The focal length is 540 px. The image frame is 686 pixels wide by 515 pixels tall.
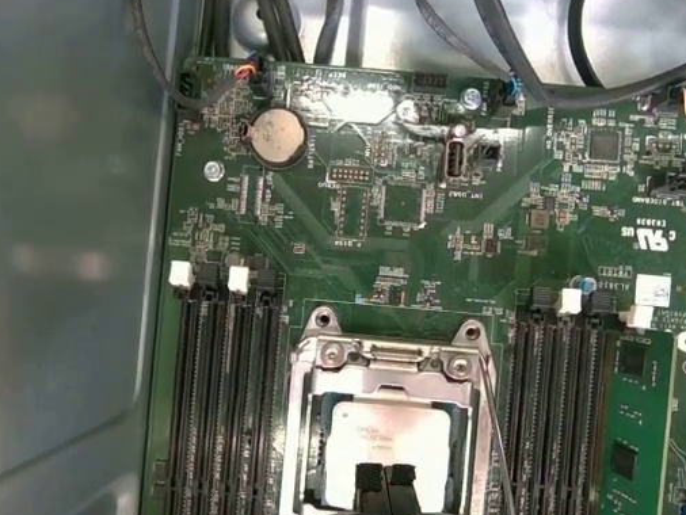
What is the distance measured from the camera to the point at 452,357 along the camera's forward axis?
19.4 centimetres

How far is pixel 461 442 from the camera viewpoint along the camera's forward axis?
19.3 centimetres

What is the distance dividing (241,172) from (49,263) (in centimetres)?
8.4

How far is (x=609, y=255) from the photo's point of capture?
19.9 cm

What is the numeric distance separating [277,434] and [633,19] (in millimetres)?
217

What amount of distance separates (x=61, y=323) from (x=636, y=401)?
0.587 feet

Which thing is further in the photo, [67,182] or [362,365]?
[362,365]

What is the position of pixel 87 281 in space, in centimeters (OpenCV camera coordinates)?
(-7.4, 0.7, 15.7)

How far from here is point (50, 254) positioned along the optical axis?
0.139m

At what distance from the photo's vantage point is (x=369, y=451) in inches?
7.40

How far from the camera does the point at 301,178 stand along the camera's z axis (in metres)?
0.206

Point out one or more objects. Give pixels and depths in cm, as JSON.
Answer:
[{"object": "green board", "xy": [387, 220], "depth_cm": 20.3}, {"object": "shiny cpu cover", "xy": [387, 353], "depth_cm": 19.4}, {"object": "green motherboard", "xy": [387, 260], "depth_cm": 20.2}]

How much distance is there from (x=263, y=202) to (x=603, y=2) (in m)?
0.160

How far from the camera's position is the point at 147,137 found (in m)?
0.191

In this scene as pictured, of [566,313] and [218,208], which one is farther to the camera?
[218,208]

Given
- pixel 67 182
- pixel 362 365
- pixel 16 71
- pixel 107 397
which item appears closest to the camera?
pixel 16 71

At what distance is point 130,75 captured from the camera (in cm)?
17.6

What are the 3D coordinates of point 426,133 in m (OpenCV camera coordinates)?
(0.032, -0.047, 0.205)
